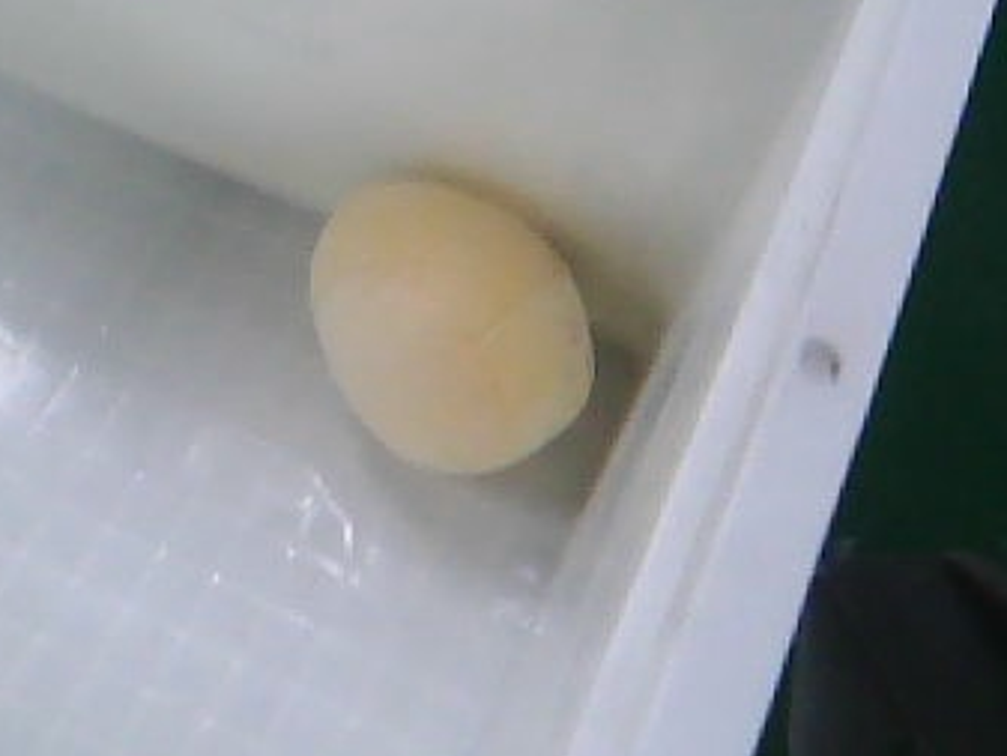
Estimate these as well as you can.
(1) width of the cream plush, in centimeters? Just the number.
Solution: 7.1
